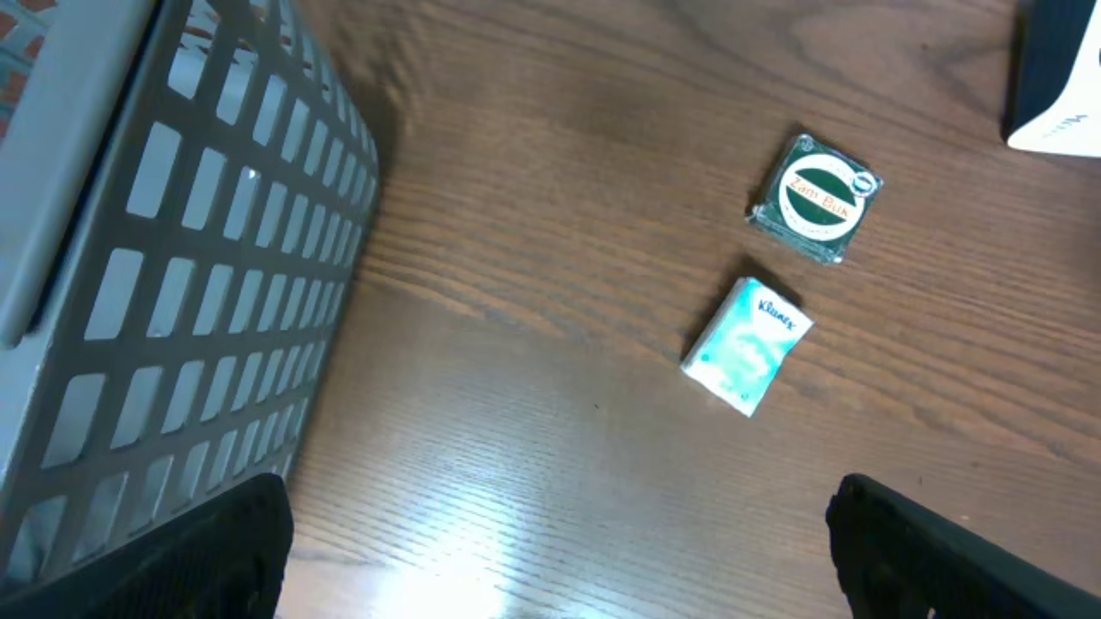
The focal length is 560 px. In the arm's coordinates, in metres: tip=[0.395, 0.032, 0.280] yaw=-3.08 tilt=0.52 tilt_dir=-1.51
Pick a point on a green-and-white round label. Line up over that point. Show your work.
Green-and-white round label: pixel (823, 188)
Going straight down, the gripper lands at: (553, 388)
Offset right in the picture ≈ 0.172 m
Offset up in the picture ≈ 0.132 m
Picture right, in the arm's axes = (cos(yaw), sin(yaw)) = (cos(-3.08), sin(-3.08)) = (-0.998, -0.062)
Picture up, in the arm's axes = (-sin(yaw), cos(yaw)) = (0.062, -0.998)
Move = offset right × picture right + offset up × picture up = 0.172 × (-0.998, -0.062) + 0.132 × (0.062, -0.998) = (-0.163, -0.142) m
Target = tip + move = (0.395, 0.032) + (-0.163, -0.142) = (0.232, -0.110) m
Distance to move = √((-0.163)² + (-0.142)²) = 0.216 m
Already lined up (within 0.02 m)? 0.216 ≥ 0.02, so no
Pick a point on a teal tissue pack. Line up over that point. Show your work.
Teal tissue pack: pixel (759, 327)
Going straight down, the gripper lands at: (553, 388)
Offset right in the picture ≈ 0.128 m
Offset up in the picture ≈ 0.041 m
Picture right, in the arm's axes = (cos(yaw), sin(yaw)) = (cos(-3.08), sin(-3.08)) = (-0.998, -0.062)
Picture up, in the arm's axes = (-sin(yaw), cos(yaw)) = (0.062, -0.998)
Move = offset right × picture right + offset up × picture up = 0.128 × (-0.998, -0.062) + 0.041 × (0.062, -0.998) = (-0.125, -0.049) m
Target = tip + move = (0.395, 0.032) + (-0.125, -0.049) = (0.270, -0.017) m
Distance to move = √((-0.125)² + (-0.049)²) = 0.134 m
Already lined up (within 0.02 m)? 0.134 ≥ 0.02, so no
